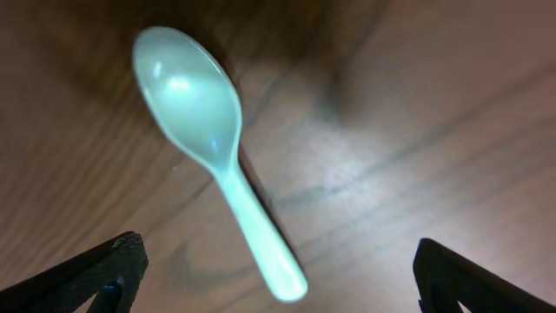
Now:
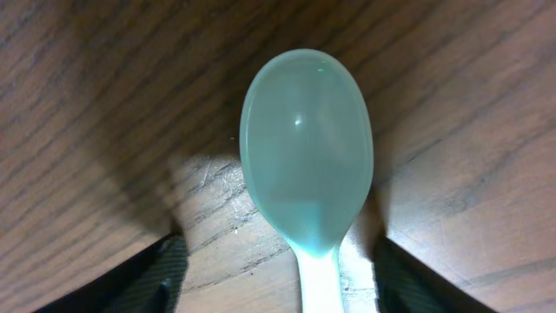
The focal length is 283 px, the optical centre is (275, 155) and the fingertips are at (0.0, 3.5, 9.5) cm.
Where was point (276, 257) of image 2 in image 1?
[211, 184]
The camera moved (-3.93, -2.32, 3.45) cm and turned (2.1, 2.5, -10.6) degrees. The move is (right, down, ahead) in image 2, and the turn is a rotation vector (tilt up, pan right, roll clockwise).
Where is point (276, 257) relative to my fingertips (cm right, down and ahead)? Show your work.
In image 1: (211, 184)
Lens distortion: small
Without the rotation = (211, 184) rotated by (-2.1, -2.5, 10.6) degrees = (192, 181)
Disparity in x = 192 − 276 = -84 px
Pixels from centre = 192 − 275 = -83 px
Depth = (focal length × move right − pixels from centre × move ahead) ÷ disparity = (283 × (-3.93) − (-83) × 3.45) ÷ (-84) = (-1112.19 − (-286.35)) ÷ (-84) = -825.84 ÷ (-84) = 9.8 cm
Right of the camera = (x − centre x) × depth ÷ focal length = (276 − 275) × 9.8 ÷ 283 = 0.0 cm
Down from the camera = (y − centre y) × depth ÷ focal length = (257 − 155) × 9.8 ÷ 283 = 3.5 cm
From the fingertips = (right, down, depth) − fingertips = (0.0, 3.5, 9.8) − (0.0, 3.5, 9.5) = (0.0, 0.0, 0.3) cm
Between the fingers? yes
